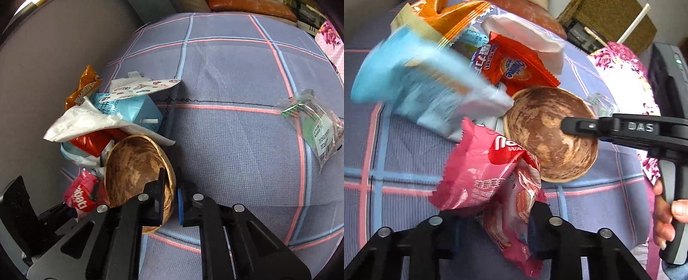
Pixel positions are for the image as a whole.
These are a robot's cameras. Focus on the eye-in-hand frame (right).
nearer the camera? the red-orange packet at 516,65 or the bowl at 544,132 the red-orange packet
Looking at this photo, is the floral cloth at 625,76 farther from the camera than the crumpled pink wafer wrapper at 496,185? yes
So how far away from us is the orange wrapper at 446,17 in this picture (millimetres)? 102 millimetres
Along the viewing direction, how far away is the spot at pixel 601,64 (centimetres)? 73.8 centimetres
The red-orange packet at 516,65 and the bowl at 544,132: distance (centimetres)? 9.0 centimetres
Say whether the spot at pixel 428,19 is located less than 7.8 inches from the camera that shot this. yes
